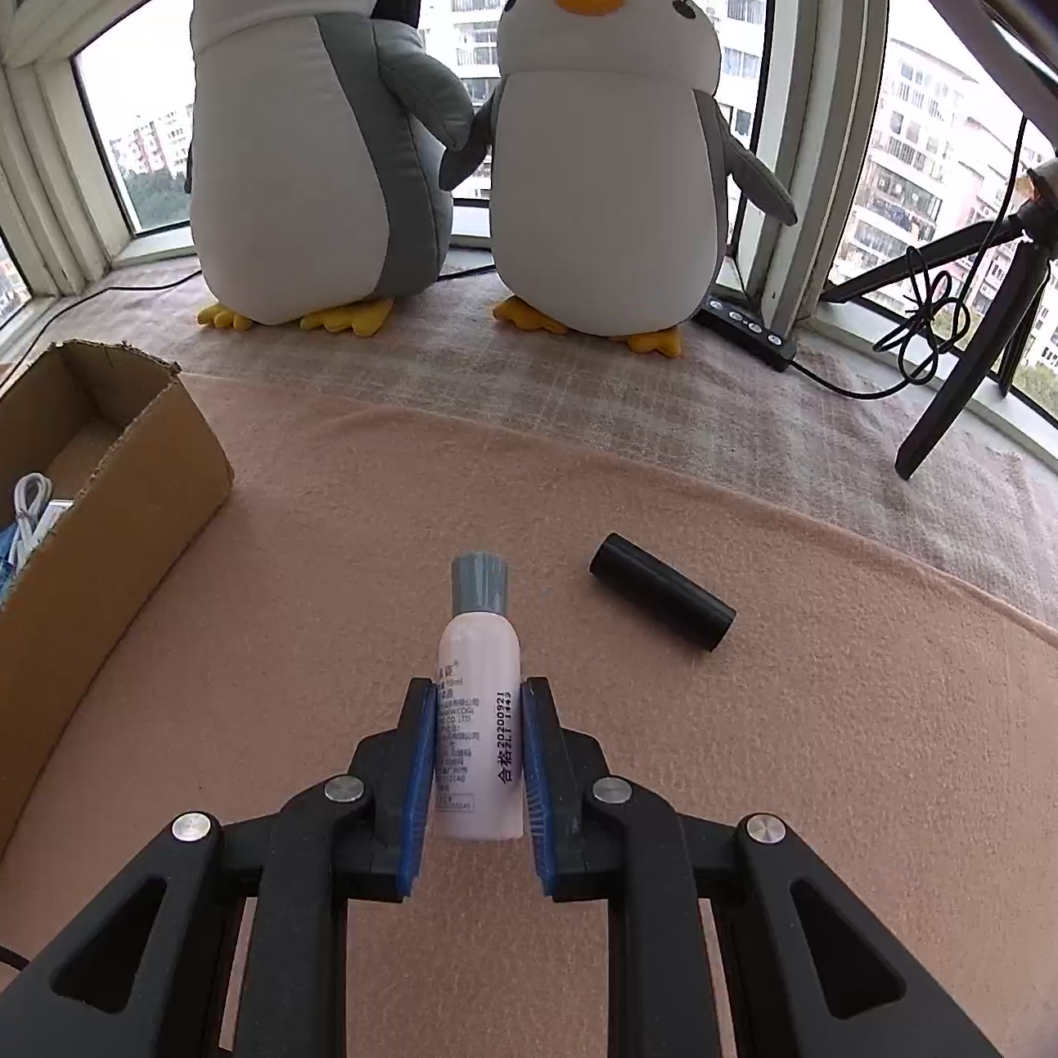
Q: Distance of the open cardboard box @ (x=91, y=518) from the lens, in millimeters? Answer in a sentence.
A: The open cardboard box @ (x=91, y=518) lies at roughly 136 millimeters from the camera.
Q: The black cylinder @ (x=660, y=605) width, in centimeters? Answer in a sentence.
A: Edge to edge, the black cylinder @ (x=660, y=605) spans 1.7 centimeters.
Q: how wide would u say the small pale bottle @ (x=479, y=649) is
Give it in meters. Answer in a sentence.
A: The physical width of the small pale bottle @ (x=479, y=649) comes out to 0.018 meters.
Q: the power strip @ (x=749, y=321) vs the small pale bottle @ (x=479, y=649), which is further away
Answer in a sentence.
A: Seen from the camera, of the power strip @ (x=749, y=321) and the small pale bottle @ (x=479, y=649) the further one is the power strip.
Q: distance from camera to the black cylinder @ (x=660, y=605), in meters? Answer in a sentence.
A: In this image, the depth of the black cylinder @ (x=660, y=605) is roughly 0.160 meters.
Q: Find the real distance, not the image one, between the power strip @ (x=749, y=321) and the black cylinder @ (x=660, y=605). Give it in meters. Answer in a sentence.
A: The black cylinder @ (x=660, y=605) lies at a distance from the power strip @ (x=749, y=321) of about 0.210 meters.
